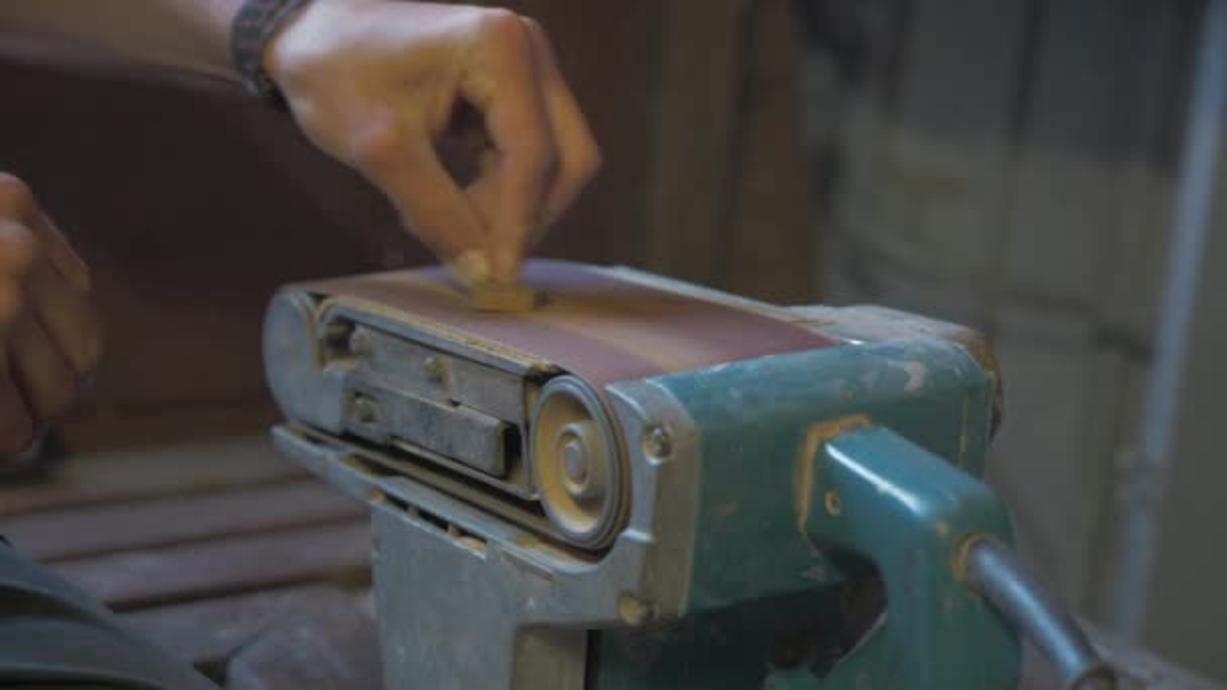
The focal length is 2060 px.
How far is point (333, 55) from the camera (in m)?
0.814
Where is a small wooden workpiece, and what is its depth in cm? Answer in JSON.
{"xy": [505, 297], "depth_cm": 79.4}
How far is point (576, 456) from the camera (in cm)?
69.7
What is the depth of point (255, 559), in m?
0.978
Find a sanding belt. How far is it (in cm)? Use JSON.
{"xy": [586, 321], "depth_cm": 76.9}
